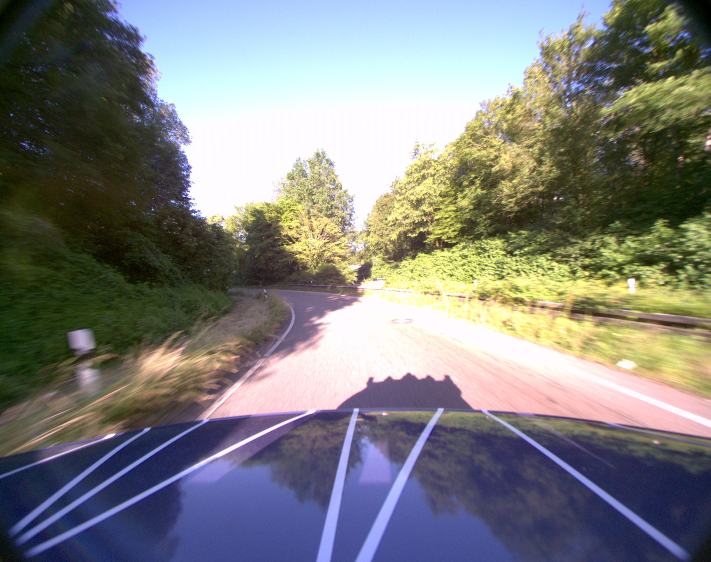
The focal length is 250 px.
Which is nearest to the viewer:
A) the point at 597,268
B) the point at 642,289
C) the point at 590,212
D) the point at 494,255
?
the point at 642,289

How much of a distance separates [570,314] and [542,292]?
5.10ft

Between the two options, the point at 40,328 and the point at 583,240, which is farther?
the point at 583,240

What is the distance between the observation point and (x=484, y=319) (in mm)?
7556

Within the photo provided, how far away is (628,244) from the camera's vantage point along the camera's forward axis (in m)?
15.8

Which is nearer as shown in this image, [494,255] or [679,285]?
[679,285]

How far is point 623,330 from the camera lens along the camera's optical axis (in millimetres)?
4396

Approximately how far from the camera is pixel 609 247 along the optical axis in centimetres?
1623

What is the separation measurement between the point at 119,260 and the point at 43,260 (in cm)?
910

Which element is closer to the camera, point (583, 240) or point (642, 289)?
point (642, 289)

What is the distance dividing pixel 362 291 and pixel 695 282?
59.4 feet

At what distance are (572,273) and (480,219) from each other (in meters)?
18.8

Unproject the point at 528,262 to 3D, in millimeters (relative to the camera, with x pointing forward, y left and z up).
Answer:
(20289, -13992, 1709)

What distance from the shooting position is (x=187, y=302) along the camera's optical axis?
10.2 metres

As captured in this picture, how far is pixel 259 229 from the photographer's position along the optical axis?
46.9 m

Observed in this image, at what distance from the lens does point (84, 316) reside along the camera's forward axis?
594 centimetres

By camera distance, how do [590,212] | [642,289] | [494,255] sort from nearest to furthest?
[642,289] < [590,212] < [494,255]

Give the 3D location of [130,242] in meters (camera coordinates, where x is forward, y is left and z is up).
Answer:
(13.54, 12.29, 2.21)

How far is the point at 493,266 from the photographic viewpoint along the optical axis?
79.5 ft

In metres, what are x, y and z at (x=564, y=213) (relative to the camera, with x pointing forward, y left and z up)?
(19.70, -16.37, 5.50)

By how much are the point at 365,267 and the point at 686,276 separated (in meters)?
65.1

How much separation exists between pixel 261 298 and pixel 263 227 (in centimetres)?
2564

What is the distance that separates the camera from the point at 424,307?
11.2 meters
